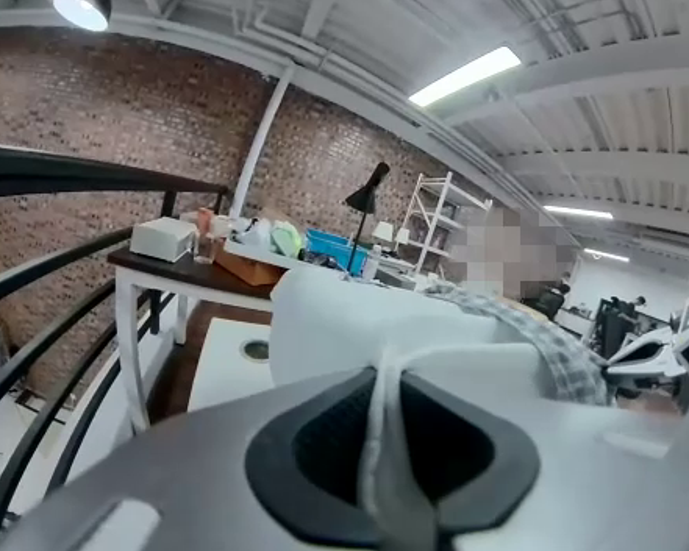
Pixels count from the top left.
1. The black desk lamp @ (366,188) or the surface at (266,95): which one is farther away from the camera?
The surface at (266,95)
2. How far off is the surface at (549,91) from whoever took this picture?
3.8 ft
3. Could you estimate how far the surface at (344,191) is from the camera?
9.5 ft
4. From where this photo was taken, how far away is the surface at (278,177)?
8.6 ft
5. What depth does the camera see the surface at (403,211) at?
10.6 ft
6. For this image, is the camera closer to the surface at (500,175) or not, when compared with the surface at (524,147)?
No
